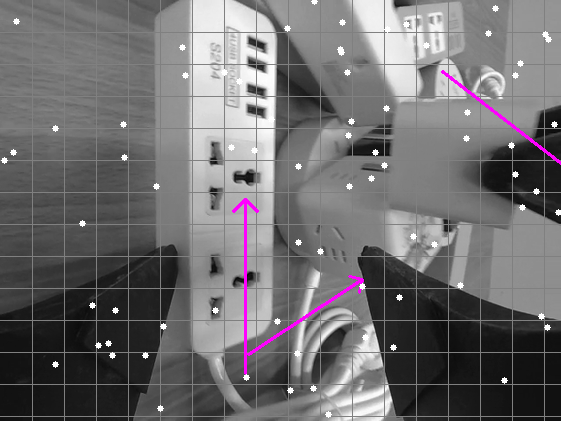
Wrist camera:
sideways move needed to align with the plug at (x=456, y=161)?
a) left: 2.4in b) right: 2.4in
b
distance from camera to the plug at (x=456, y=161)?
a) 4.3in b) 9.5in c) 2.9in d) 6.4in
a
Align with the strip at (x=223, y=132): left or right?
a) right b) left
b
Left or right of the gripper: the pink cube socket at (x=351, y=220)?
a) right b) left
a
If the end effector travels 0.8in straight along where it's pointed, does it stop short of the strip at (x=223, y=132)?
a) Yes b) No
a
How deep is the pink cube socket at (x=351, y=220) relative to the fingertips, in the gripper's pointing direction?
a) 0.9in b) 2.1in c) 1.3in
a
